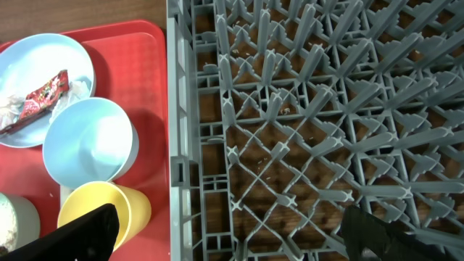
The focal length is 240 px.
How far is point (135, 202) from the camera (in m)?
0.26
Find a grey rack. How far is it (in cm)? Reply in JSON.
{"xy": [366, 90], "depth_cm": 25.8}
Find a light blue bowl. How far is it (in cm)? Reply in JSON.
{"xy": [90, 144], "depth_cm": 33.5}
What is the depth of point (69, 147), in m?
0.32
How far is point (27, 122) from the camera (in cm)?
33.8
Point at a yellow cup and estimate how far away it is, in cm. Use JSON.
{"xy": [97, 193], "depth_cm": 26.8}
